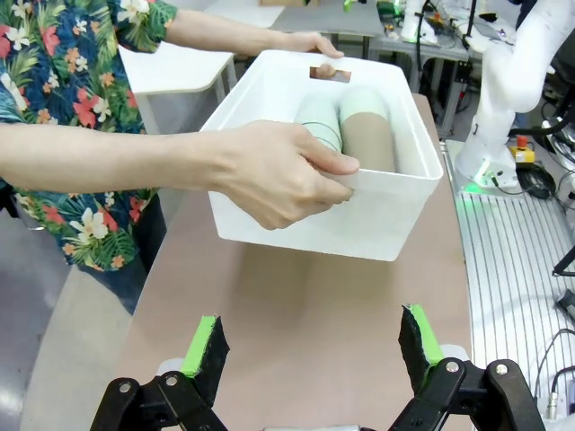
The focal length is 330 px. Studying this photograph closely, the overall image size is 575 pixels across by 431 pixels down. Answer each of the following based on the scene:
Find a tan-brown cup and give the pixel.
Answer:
(368,136)

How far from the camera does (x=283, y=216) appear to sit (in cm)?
27.9

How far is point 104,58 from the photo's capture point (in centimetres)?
46.0

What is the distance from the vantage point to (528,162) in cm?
87.1

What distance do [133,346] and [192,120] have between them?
230.8 cm

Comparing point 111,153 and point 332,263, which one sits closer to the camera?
point 111,153

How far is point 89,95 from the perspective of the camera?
45.0 cm

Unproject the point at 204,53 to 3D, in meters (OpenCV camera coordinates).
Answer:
(-0.361, -0.721, 1.243)

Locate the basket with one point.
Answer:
[386, 184]

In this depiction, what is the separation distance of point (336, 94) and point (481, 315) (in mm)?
576

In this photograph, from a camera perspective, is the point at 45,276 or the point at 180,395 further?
the point at 45,276

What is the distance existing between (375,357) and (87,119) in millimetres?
618

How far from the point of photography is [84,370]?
4.272 feet

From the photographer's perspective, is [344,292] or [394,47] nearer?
[344,292]

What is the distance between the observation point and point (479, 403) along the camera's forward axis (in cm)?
8.0

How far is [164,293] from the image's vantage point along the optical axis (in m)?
0.57

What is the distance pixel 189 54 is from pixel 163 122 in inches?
39.39

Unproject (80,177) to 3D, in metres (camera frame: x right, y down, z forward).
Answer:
(-0.207, -0.044, 0.277)

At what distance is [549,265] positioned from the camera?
69.2 cm
